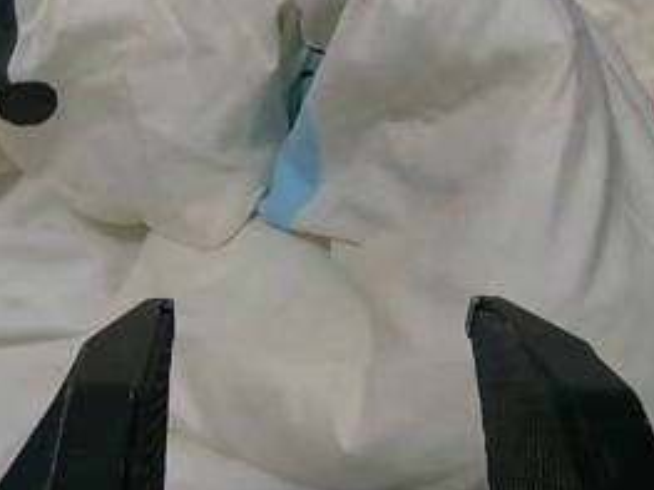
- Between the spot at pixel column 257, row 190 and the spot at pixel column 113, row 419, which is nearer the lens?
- The spot at pixel column 113, row 419.
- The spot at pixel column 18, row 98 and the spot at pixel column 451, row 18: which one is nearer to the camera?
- The spot at pixel column 451, row 18.
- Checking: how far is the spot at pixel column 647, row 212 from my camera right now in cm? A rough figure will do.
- 22 centimetres.
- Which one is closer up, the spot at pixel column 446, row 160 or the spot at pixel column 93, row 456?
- The spot at pixel column 93, row 456.
